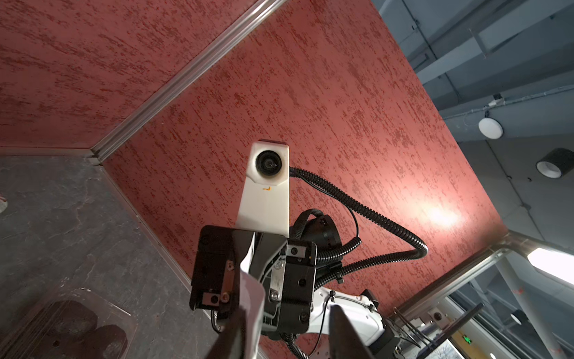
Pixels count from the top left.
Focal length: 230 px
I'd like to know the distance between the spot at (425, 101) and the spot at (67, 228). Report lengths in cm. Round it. about 99 cm
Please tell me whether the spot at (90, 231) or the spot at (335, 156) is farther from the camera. the spot at (335, 156)
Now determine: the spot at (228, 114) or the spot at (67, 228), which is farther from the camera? the spot at (228, 114)
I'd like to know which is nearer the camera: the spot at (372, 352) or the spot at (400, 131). the spot at (372, 352)
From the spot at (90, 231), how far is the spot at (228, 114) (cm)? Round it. about 46 cm
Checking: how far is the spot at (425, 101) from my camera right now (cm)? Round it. about 72 cm
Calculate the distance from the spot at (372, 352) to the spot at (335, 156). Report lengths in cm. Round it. about 50 cm
